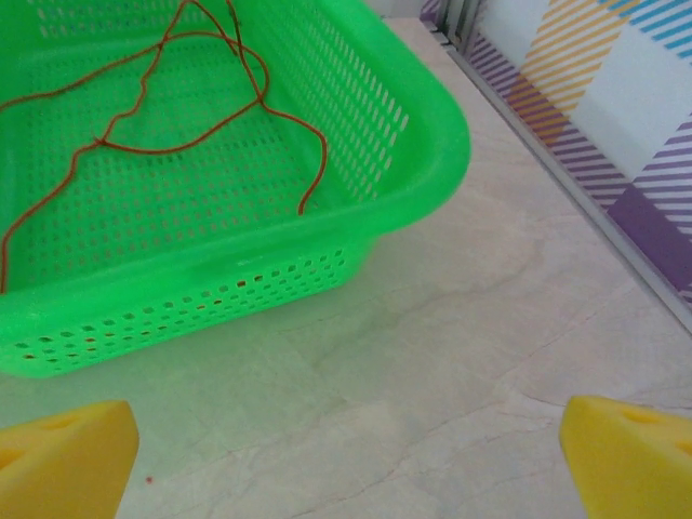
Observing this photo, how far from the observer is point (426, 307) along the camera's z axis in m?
0.24

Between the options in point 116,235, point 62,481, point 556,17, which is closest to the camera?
point 62,481

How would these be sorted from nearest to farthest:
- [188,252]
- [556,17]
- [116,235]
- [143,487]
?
1. [188,252]
2. [143,487]
3. [116,235]
4. [556,17]

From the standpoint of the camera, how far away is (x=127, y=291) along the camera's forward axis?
0.13 m

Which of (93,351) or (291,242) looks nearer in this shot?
(291,242)

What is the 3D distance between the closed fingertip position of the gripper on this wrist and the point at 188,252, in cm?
7.5

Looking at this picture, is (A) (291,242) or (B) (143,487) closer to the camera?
(A) (291,242)

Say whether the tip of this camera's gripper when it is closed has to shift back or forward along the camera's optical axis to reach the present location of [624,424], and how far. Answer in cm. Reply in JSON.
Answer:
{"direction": "back", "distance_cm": 1.7}

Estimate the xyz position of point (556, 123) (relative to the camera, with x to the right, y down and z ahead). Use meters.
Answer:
(0.208, -0.133, 0.408)

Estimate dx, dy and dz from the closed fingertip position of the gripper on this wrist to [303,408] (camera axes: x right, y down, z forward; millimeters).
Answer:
(-19, 35, 109)

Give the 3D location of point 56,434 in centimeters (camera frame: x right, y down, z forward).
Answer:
(-5.1, 3.1, 7.5)

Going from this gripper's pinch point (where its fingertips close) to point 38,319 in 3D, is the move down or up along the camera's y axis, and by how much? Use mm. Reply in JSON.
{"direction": "up", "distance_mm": 18}

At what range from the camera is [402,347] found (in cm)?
22.4

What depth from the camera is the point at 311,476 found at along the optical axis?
0.18 meters

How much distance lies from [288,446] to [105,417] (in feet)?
0.40

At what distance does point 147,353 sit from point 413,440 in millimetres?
137

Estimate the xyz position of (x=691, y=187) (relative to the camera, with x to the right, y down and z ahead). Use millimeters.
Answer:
(254, -53, 304)

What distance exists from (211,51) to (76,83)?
0.12m

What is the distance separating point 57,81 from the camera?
13.22 inches

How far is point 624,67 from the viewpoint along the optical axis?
33.5cm

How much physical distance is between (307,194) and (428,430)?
15.7 cm

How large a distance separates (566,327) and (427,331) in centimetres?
8.1

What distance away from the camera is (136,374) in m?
0.20

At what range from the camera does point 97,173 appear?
0.28 m

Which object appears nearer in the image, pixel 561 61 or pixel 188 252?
pixel 188 252

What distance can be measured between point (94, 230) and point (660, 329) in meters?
0.34

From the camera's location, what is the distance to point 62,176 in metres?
0.27
